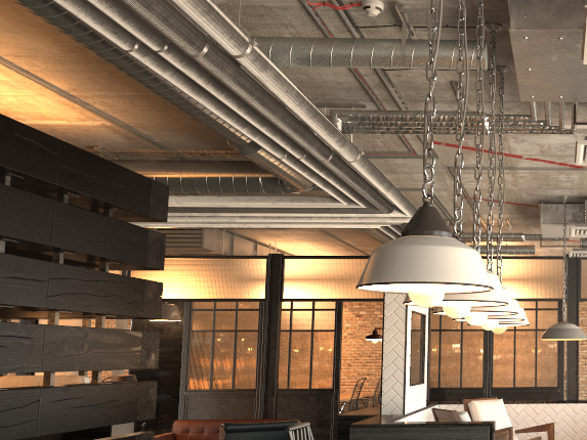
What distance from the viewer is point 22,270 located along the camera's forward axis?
5861mm

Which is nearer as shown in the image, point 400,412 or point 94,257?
point 94,257

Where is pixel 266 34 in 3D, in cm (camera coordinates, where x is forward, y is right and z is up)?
(497, -12, 99)

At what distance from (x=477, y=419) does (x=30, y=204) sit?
5.29 metres

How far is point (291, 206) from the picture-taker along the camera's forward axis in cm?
816

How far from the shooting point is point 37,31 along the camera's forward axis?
5336 millimetres

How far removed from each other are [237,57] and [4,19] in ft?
5.23

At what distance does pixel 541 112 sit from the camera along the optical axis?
19.3 feet

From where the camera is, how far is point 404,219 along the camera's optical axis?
855cm

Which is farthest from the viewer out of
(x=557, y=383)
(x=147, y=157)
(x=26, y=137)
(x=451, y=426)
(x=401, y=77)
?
(x=557, y=383)

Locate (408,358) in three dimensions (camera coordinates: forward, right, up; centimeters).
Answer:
(853, 107, -136)

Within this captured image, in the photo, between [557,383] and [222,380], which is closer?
[557,383]

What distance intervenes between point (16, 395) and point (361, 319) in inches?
437

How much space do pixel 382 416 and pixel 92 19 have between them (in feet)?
16.8

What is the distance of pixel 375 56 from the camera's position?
14.6 feet

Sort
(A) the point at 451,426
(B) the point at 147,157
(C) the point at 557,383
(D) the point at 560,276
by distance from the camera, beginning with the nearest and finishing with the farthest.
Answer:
(A) the point at 451,426, (B) the point at 147,157, (D) the point at 560,276, (C) the point at 557,383

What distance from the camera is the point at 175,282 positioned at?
1249 centimetres

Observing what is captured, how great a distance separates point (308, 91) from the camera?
5932mm

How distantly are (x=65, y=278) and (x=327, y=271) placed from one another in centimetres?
593

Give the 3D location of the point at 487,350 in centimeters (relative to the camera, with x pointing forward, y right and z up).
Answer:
(1214, 265, -187)

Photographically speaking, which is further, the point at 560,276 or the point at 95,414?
the point at 560,276

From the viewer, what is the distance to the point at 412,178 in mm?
8442

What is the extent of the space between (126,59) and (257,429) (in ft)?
15.2
